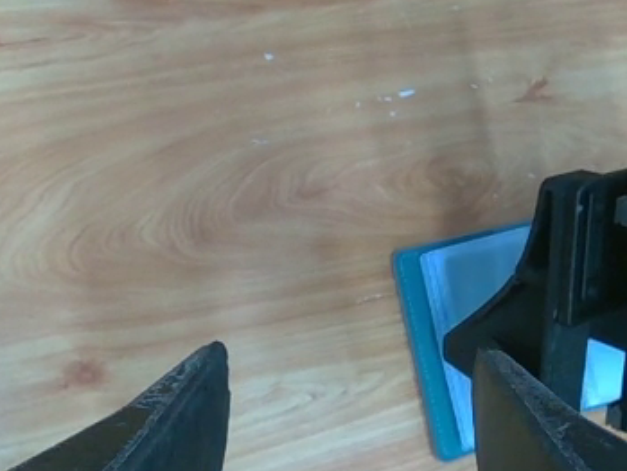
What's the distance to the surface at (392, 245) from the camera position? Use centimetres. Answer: Approximately 37.2 centimetres
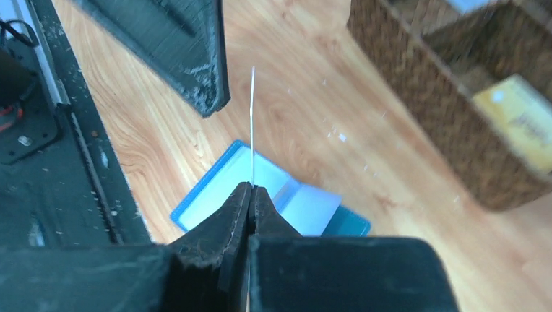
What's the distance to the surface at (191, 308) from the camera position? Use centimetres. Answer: Approximately 5.1 centimetres
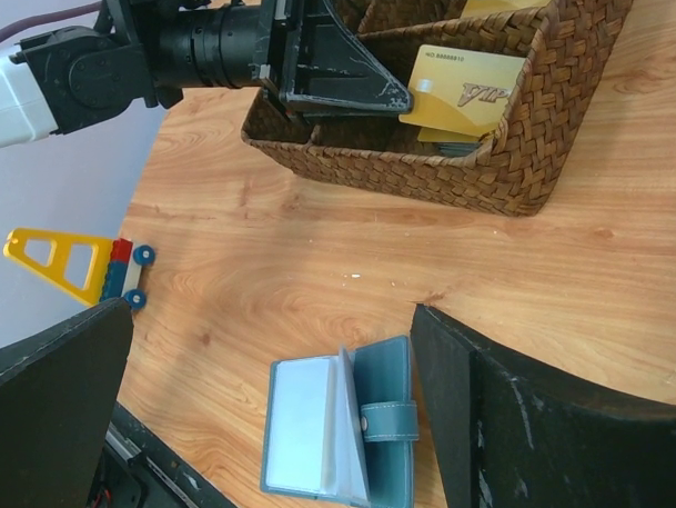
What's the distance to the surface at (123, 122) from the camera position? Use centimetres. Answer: Approximately 79.0 centimetres
